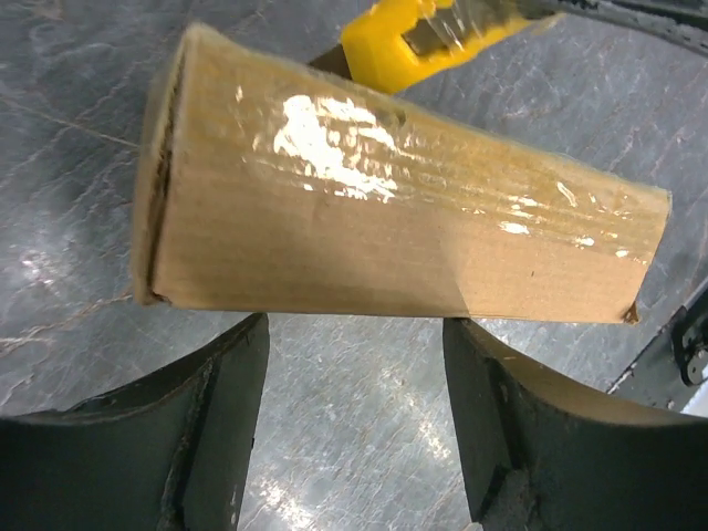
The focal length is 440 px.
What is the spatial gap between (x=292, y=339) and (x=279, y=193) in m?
0.125

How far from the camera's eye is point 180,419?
0.077 meters

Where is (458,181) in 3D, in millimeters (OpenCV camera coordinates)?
(26, -22, 113)

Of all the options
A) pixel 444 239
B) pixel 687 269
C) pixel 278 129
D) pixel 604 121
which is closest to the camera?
pixel 278 129

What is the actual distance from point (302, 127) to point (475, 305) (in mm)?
73

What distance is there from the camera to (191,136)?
0.081 m

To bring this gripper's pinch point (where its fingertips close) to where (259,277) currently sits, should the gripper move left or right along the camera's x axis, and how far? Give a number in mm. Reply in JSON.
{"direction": "left", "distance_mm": 20}

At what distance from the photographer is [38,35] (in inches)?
5.43

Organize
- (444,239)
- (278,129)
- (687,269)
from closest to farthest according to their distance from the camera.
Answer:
(278,129) → (444,239) → (687,269)

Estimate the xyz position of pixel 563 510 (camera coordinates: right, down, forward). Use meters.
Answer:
(0.031, 0.038, 0.067)

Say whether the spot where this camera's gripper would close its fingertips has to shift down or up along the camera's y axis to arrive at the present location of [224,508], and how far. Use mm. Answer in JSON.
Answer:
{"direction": "down", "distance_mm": 37}

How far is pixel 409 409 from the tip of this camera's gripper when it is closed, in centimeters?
12.6

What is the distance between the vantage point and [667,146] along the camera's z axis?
1.070 ft

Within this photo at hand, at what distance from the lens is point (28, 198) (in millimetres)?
145

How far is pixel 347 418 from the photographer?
232 mm

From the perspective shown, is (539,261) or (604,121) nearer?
(539,261)

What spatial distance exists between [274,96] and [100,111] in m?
0.100

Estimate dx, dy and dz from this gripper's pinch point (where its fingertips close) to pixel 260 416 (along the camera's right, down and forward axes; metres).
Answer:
(-0.046, 0.052, 0.057)

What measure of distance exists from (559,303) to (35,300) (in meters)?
0.184

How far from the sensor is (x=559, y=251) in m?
0.140

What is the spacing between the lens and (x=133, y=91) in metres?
0.153

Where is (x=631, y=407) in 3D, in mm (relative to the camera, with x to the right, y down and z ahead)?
(44, 23, 70)

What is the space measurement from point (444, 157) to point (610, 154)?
0.243m

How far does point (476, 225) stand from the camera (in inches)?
4.73

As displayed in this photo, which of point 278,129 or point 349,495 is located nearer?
point 278,129

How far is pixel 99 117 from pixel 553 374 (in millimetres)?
163

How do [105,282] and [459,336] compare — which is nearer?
[459,336]
